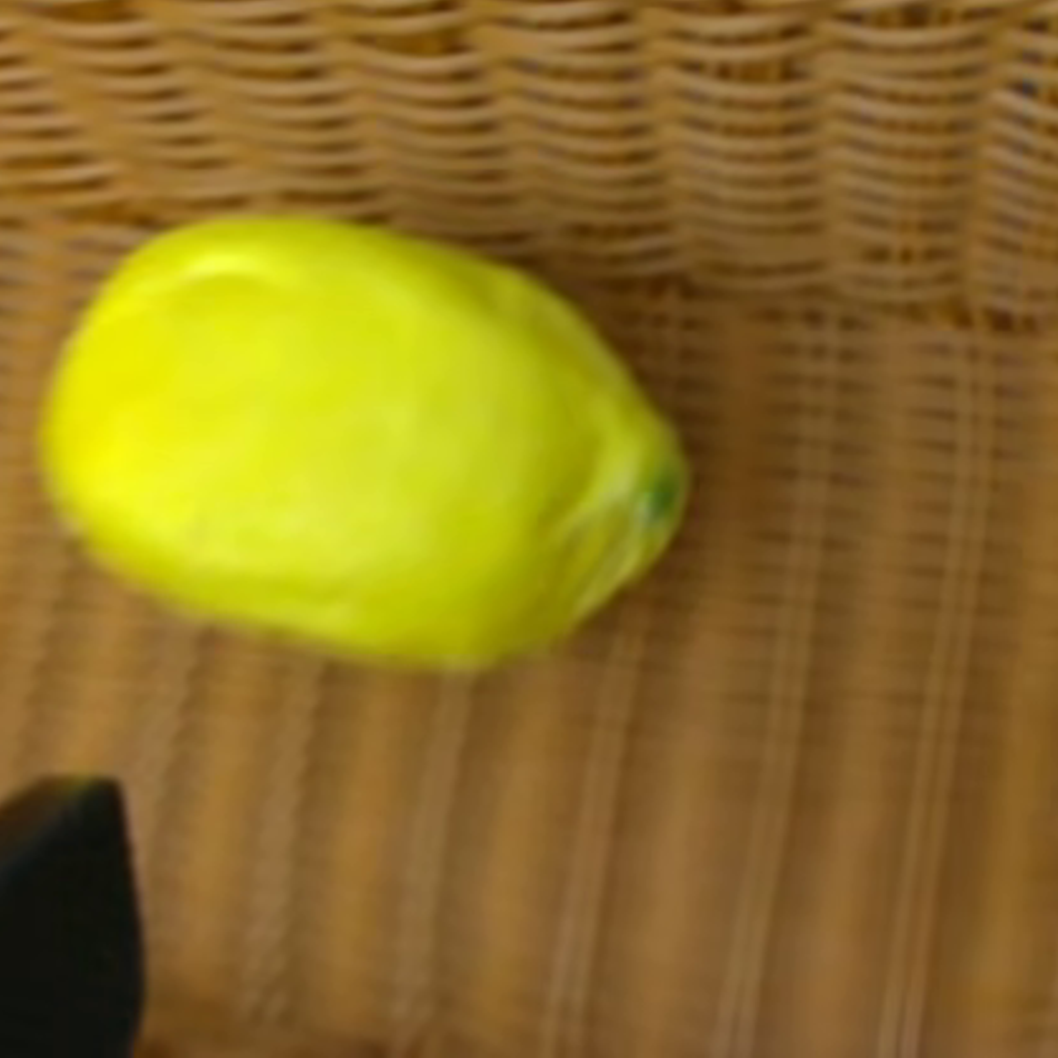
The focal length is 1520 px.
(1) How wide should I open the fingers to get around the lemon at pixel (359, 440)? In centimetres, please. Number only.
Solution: 5.5
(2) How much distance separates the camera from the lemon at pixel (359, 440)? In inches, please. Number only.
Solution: 7.6
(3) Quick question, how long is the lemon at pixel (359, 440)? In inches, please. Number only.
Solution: 3.3
